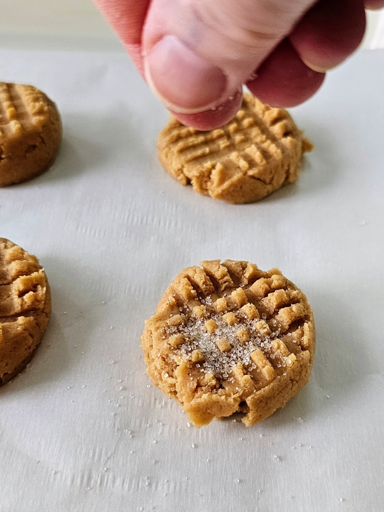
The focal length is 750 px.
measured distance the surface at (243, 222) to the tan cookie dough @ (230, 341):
0.070 m
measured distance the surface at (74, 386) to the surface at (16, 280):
0.038 m
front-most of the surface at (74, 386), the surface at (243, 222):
The surface at (74, 386)
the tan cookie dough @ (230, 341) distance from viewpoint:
0.219 m
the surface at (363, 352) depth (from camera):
0.238 m
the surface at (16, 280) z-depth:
0.232 m
